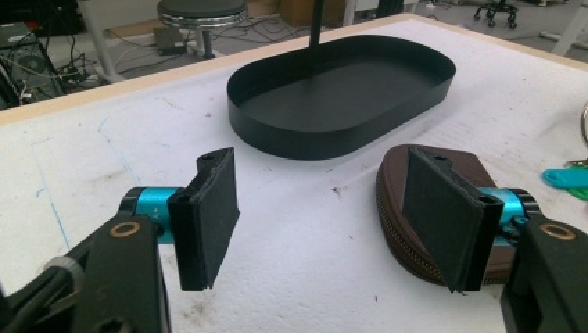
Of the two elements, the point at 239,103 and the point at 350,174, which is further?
the point at 239,103

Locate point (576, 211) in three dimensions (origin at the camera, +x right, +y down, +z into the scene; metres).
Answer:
(0.220, 0.035, 0.234)

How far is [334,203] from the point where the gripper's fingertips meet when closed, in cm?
11.7

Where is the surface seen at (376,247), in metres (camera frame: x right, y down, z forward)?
(0.055, 0.054, 0.200)

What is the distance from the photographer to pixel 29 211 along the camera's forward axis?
8.14 inches

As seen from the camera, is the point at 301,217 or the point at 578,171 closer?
the point at 301,217

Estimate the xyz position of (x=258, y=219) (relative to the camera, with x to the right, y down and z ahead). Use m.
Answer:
(-0.025, 0.037, 0.211)

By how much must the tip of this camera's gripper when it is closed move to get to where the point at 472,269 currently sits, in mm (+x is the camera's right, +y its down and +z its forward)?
(35, 18, -39)

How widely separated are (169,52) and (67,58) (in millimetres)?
565

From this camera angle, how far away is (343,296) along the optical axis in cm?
17.3

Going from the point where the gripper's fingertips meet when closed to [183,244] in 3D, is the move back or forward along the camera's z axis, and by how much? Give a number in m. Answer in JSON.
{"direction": "back", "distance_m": 0.038}

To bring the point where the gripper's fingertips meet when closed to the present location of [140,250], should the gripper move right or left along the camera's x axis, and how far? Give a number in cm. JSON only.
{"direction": "left", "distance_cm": 4.1}

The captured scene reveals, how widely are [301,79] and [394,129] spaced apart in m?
0.136

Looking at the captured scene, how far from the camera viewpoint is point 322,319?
0.163m

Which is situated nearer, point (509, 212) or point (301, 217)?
point (509, 212)

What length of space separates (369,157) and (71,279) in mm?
239

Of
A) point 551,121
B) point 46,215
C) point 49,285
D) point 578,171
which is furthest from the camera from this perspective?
point 551,121

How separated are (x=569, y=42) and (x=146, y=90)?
2.808m

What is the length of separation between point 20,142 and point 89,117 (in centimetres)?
5.8

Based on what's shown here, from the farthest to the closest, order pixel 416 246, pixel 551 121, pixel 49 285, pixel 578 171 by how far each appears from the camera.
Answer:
pixel 551 121 > pixel 578 171 > pixel 416 246 > pixel 49 285

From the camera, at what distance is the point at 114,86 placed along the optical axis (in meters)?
0.345

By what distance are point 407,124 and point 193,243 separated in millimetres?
285

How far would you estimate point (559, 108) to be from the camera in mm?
358

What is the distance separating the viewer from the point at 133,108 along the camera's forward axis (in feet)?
1.017

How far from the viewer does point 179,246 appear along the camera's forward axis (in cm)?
7.6

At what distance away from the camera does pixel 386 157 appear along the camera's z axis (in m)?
0.226

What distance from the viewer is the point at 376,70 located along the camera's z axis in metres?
0.411
